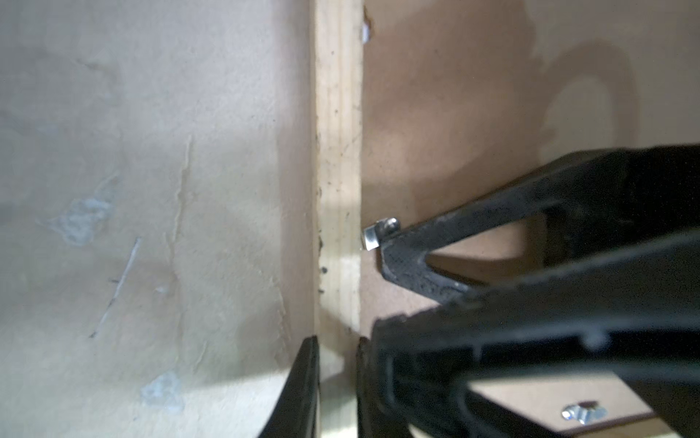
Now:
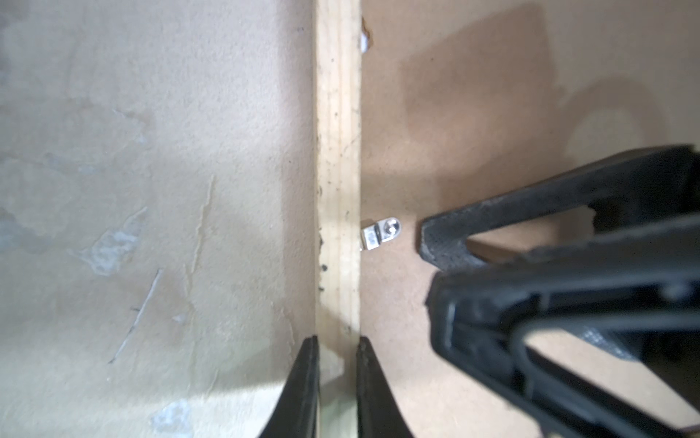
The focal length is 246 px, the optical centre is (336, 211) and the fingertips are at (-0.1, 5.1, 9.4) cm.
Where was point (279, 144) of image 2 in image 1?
[261, 100]
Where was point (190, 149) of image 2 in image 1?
[163, 106]
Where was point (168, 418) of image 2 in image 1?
[157, 390]
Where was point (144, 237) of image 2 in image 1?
[119, 203]
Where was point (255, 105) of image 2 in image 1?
[233, 57]
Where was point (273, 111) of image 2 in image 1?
[254, 64]
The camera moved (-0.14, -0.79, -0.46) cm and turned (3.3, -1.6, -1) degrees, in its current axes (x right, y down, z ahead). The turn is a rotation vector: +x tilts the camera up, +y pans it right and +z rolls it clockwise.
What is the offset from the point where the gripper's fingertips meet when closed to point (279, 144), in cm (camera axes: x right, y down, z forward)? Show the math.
Match in image 1: (261, 100)
Lens distortion: small, but non-square pixels can throw off triangulation
Depth by eye ≈ 9.6 cm
Right of the camera = (x - centre x) · depth / focal length = (279 - 336) · 9.6 / 246 = -2.2 cm
Down from the camera = (y - centre y) · depth / focal length = (144 - 211) · 9.6 / 246 = -2.6 cm
Offset = (right, down, depth) - fingertips = (-2.2, -2.6, 9.6) - (-0.1, 5.1, 9.4) = (-2.1, -7.7, 0.2) cm
Is that point where the fingertips would close? no
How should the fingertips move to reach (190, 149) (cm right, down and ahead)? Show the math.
Match in image 1: (163, 106)
Lens distortion: small, but non-square pixels can throw off triangulation
Depth by eye ≈ 9.2 cm
Right of the camera = (x - centre x) · depth / focal length = (190 - 336) · 9.2 / 246 = -5.5 cm
Down from the camera = (y - centre y) · depth / focal length = (149 - 211) · 9.2 / 246 = -2.3 cm
Offset = (right, down, depth) - fingertips = (-5.5, -2.3, 9.2) - (-0.1, 5.1, 9.4) = (-5.4, -7.4, -0.2) cm
Is that point where the fingertips would close? no
